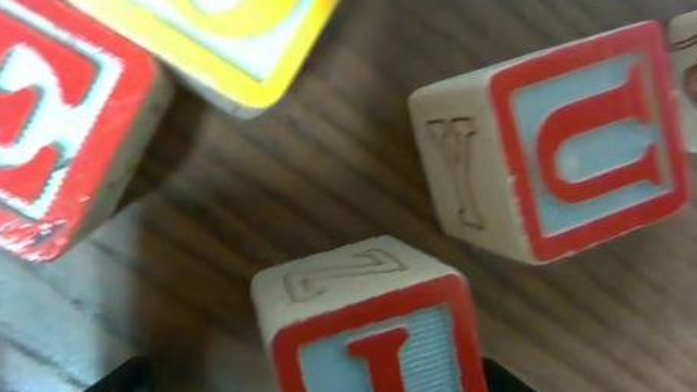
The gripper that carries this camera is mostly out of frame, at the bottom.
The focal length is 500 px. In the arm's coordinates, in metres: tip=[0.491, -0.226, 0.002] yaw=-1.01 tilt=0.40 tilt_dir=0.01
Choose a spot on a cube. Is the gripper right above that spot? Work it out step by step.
Cube: pixel (364, 304)
Going straight down, the gripper lands at: (299, 387)
Error right in the image ≈ 0.004 m
Error up in the image ≈ 0.023 m
Image right, in the arm's axes = (cos(yaw), sin(yaw)) = (cos(-1.01), sin(-1.01)) = (0.532, -0.847)
Image up, in the arm's axes = (-sin(yaw), cos(yaw)) = (0.847, 0.532)
Move = error right · image right + error up · image up = 0.004 · (0.532, -0.847) + 0.023 · (0.847, 0.532) = (0.022, 0.009) m
Target = tip + move = (0.491, -0.226) + (0.022, 0.009) = (0.513, -0.217) m
Length of the move = √(0.022² + 0.009²) = 0.024 m
Lined up (within 0.02 m)? 0.024 ≥ 0.02, so no
